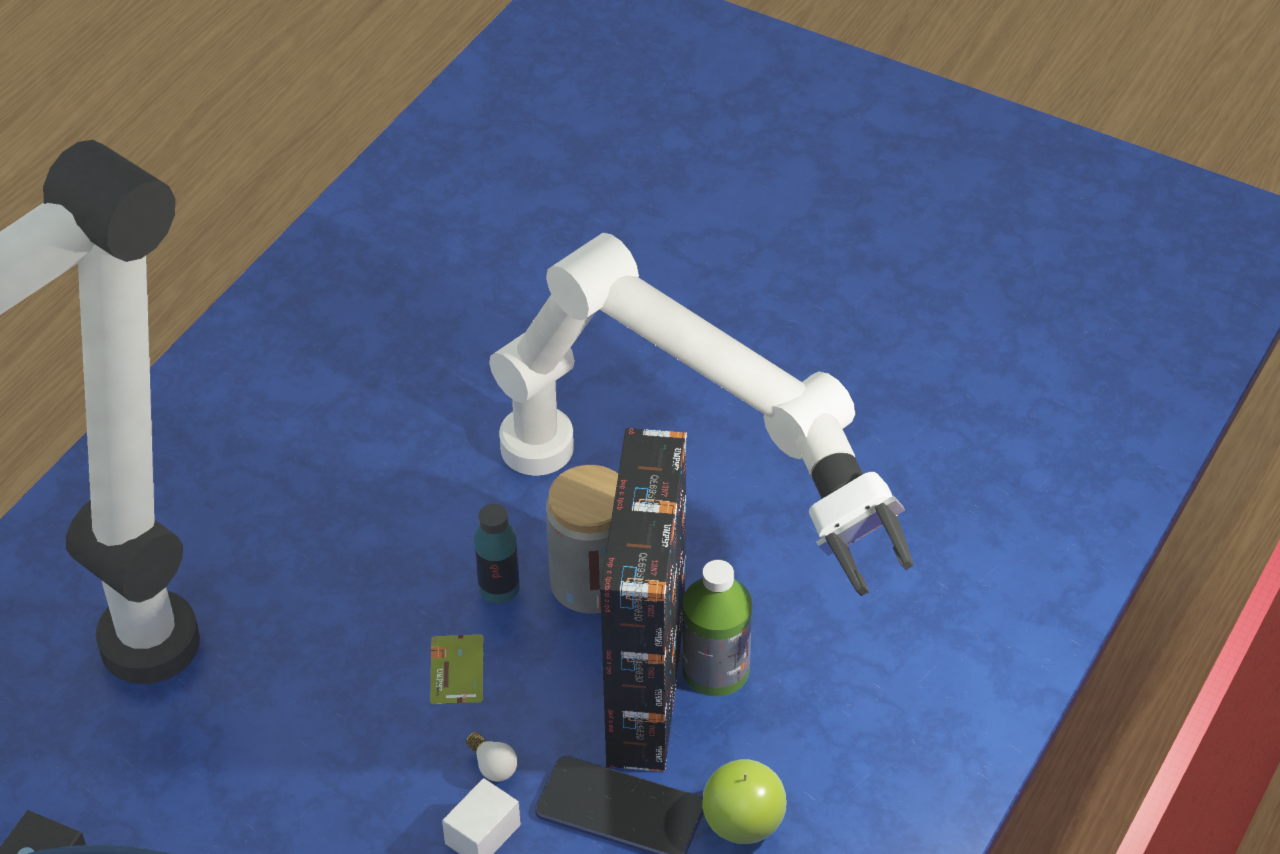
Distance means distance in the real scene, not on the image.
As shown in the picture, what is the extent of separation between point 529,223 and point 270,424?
432mm

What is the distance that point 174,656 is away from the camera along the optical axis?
2445 millimetres

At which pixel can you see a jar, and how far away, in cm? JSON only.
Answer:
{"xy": [579, 534], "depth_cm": 242.1}

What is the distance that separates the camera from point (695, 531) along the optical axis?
8.502 feet

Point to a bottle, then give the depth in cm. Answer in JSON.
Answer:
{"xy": [496, 555], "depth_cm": 246.9}

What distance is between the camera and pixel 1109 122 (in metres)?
4.127

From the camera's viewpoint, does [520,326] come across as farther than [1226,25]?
No

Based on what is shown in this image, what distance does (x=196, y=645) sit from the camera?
8.131 feet

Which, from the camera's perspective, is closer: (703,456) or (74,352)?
(703,456)

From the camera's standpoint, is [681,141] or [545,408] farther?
[681,141]

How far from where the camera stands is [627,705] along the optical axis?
2.306 m

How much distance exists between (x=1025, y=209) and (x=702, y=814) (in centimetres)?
96.0

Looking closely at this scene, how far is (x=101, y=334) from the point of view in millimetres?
2166

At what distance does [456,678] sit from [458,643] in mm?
45

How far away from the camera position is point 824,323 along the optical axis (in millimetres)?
2801

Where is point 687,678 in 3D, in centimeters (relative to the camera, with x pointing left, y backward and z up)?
(-4.9, -245.0, -25.7)

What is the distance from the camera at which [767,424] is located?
2399 millimetres

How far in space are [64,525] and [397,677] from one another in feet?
1.406

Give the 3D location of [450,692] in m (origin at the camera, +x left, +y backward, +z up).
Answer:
(0.194, -2.450, -0.271)
